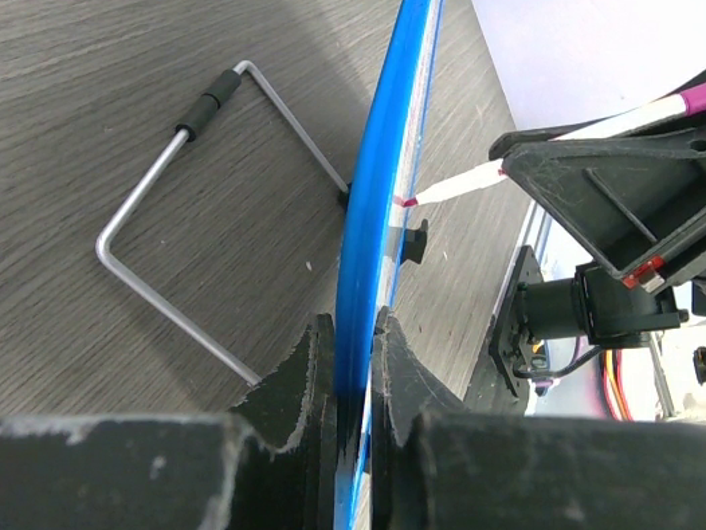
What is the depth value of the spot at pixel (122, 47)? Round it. 0.22 m from the camera.
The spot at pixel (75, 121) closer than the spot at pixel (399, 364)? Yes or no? No
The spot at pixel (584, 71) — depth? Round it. Maybe 0.67 m.
